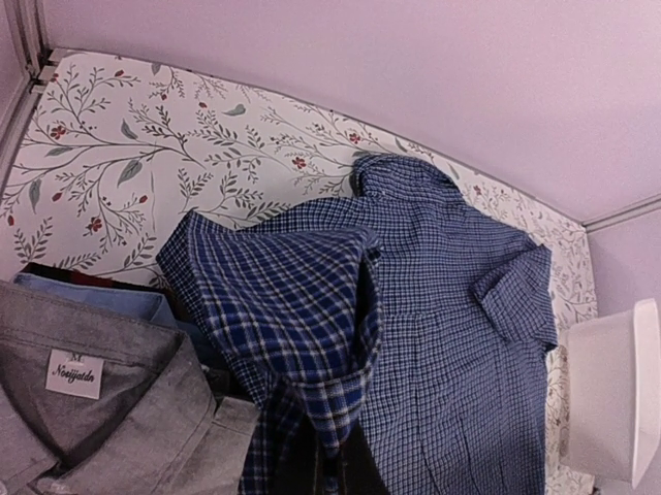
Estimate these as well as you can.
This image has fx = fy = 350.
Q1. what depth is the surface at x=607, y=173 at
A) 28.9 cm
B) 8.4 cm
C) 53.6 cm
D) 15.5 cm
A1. C) 53.6 cm

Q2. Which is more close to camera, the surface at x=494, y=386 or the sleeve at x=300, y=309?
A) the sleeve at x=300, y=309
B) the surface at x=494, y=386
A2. A) the sleeve at x=300, y=309

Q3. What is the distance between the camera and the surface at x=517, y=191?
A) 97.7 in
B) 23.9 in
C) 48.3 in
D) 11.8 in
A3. B) 23.9 in

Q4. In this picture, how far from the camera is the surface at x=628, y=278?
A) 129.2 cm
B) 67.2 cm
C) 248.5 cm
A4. B) 67.2 cm

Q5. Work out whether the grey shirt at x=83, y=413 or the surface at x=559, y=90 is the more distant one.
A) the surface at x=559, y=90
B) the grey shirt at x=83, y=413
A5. A) the surface at x=559, y=90

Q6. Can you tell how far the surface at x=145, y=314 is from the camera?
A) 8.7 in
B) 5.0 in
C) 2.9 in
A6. A) 8.7 in

